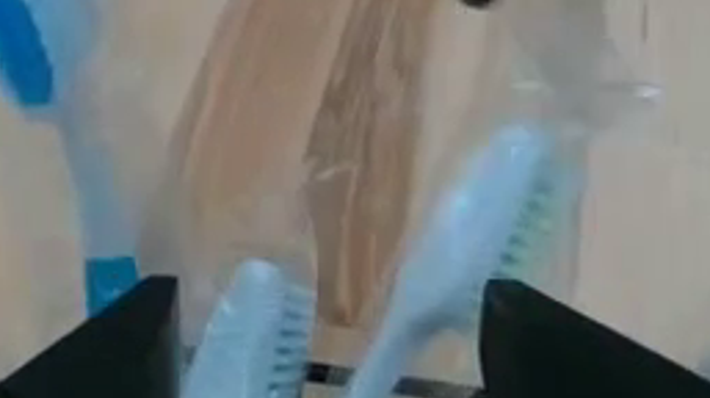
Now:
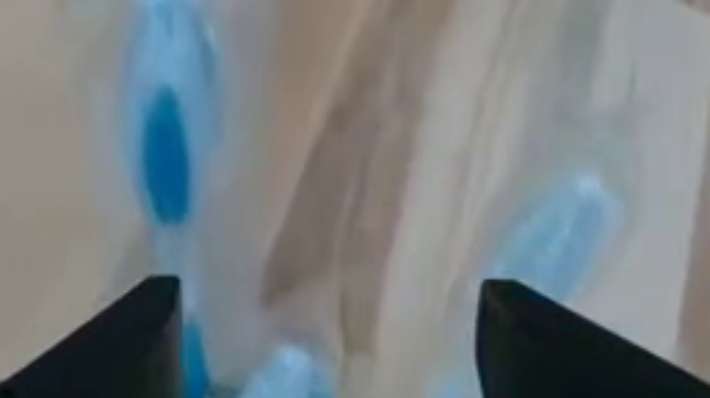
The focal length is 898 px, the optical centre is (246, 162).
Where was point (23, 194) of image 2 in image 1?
[12, 213]
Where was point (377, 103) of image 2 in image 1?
[374, 80]
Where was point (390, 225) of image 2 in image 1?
[401, 201]
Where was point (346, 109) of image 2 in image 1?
[342, 89]
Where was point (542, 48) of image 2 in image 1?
[544, 4]
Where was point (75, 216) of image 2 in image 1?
[68, 229]
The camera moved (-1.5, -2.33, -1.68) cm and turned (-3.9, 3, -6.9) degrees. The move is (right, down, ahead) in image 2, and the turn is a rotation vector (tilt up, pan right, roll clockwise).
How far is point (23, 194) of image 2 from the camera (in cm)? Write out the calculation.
Match in image 1: (12, 213)
Lens distortion: small
Without the rotation = (12, 213) rotated by (3.9, -3, 6.9) degrees = (-40, 121)
Parallax in y = 121 - 194 = -73 px
Pixels from centre = 121 - 162 = -41 px
Depth = (focal length * move down - pixels from centre * move ahead) / parallax = (898 * (-2.33) - (-41) * (-1.68)) / (-73) = (-2092.34 - 68.88) / (-73) = -2161.22 / (-73) = 29.6 cm
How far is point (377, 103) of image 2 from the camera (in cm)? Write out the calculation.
Match in image 1: (374, 80)
Lens distortion: small
Without the rotation = (374, 80) rotated by (3.9, -3, 6.9) degrees = (340, 32)
Parallax in y = 32 - 103 = -71 px
Pixels from centre = 32 - 162 = -130 px
Depth = (focal length * move down - pixels from centre * move ahead) / parallax = (898 * (-2.33) - (-130) * (-1.68)) / (-71) = (-2092.34 - 218.4) / (-71) = -2310.74 / (-71) = 32.5 cm
